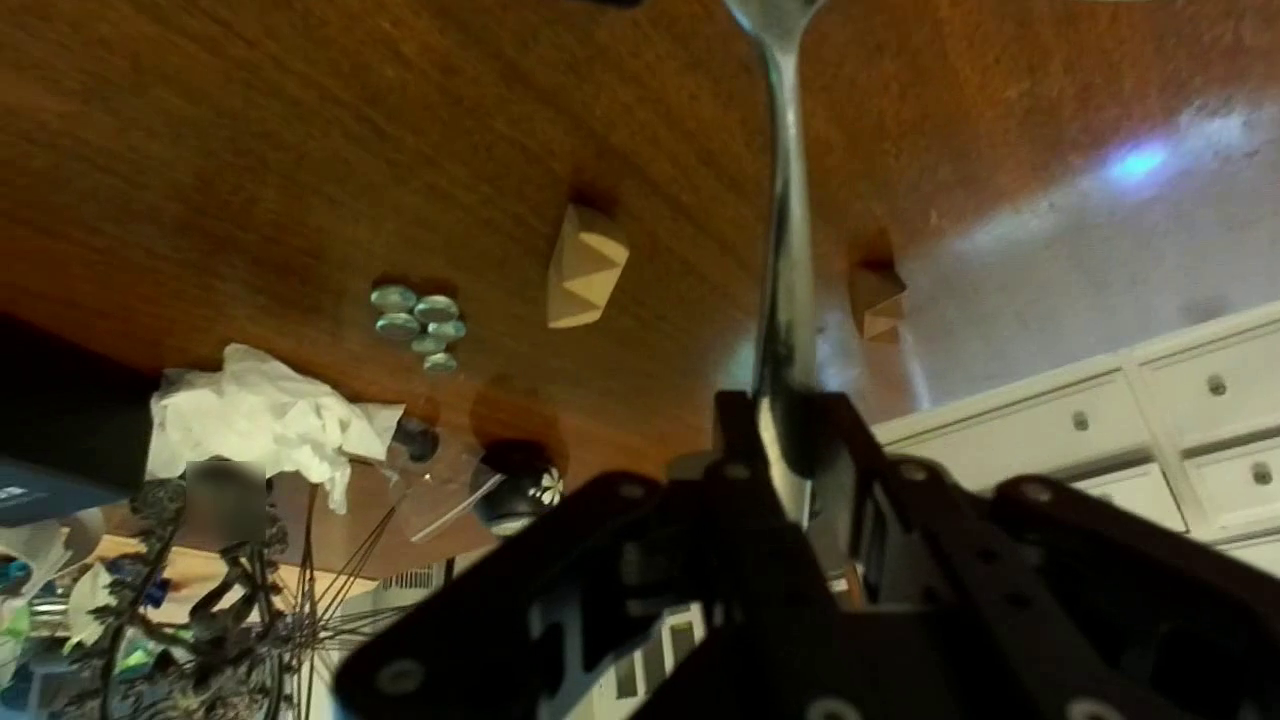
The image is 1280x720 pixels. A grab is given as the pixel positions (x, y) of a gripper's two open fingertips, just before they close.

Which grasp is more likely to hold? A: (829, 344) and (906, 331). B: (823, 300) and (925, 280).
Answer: B

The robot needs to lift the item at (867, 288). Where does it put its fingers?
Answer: [[830, 306], [916, 289]]

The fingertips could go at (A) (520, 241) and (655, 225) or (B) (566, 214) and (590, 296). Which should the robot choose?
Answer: A

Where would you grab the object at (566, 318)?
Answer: [[531, 245], [634, 254]]

